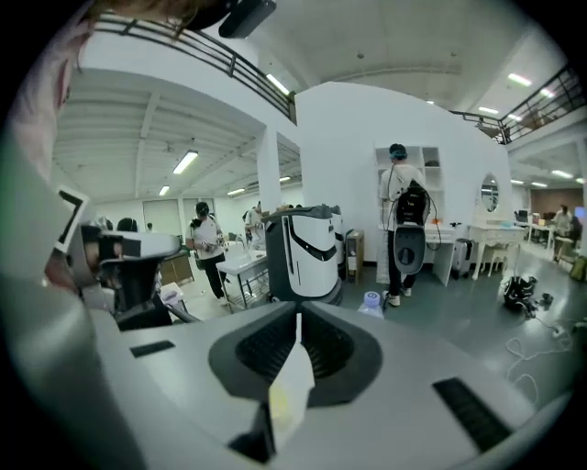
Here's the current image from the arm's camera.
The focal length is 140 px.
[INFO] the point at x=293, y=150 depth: 260 centimetres
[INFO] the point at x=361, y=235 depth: 189 centimetres
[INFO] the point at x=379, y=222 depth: 185 centimetres
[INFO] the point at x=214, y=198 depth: 503 centimetres
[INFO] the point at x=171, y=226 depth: 428 centimetres
